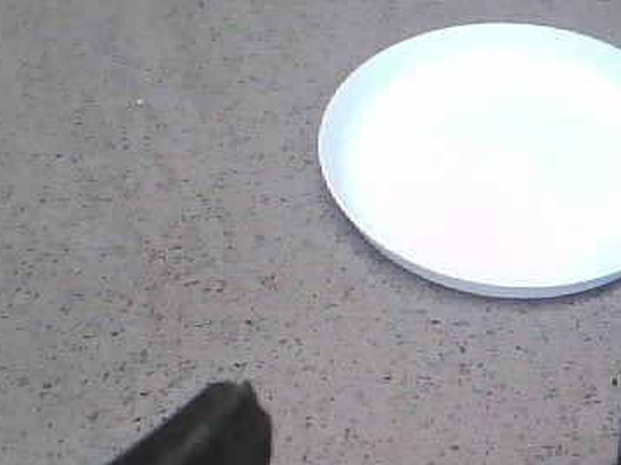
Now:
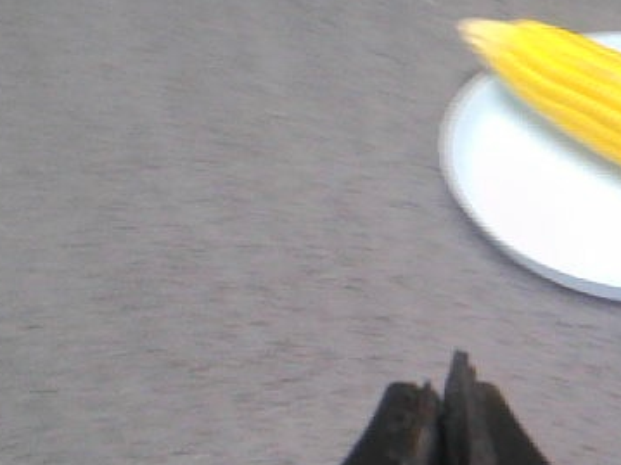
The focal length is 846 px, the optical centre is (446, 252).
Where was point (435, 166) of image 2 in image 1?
[308, 159]
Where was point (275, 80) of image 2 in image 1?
[142, 67]
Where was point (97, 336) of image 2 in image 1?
out of view
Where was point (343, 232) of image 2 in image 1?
[210, 229]
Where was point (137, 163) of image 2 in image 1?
out of view
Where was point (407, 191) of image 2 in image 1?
[279, 185]
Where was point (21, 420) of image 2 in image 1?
out of view
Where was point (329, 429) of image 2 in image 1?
hidden
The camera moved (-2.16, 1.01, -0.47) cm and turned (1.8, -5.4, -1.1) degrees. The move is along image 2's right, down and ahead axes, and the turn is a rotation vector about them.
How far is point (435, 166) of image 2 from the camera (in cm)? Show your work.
In image 1: (308, 159)
Lens distortion: small
Without the rotation = (308, 159) rotated by (-1.8, 5.4, 1.1) degrees = (391, 185)
Parallax in x = 391 − 435 = -44 px
Pixels from centre = 391 − 446 = -55 px
Depth = (focal length × move right − pixels from centre × move ahead) / parallax = (846 × (-2.16) − (-55) × (-0.47)) / (-44) = (-1827.36 − 25.85) / (-44) = -1853.21 / (-44) = 42.1 cm
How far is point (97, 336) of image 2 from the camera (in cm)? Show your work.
In image 1: out of view, so can't triangulate
Depth ≈ 36.4 cm
